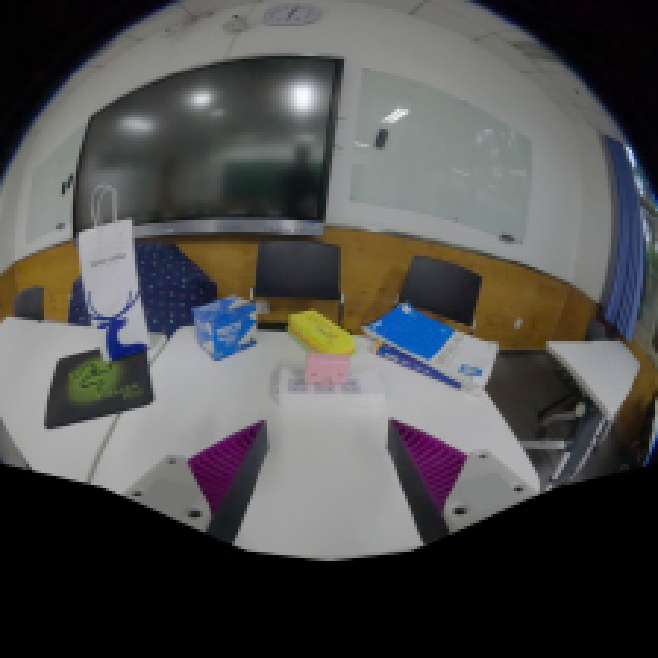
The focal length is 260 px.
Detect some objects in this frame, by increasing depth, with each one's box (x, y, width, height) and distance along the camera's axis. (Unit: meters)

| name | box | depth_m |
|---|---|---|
| pink block | [306, 352, 44, 33] | 0.392 |
| blue and white box | [191, 297, 65, 64] | 0.459 |
| blue book | [373, 341, 88, 47] | 0.558 |
| yellow box | [288, 311, 67, 44] | 0.567 |
| blue book | [364, 303, 91, 58] | 0.625 |
| whiteboard | [350, 68, 182, 176] | 1.218 |
| black chair | [250, 241, 94, 85] | 1.258 |
| black chair | [397, 256, 85, 76] | 1.328 |

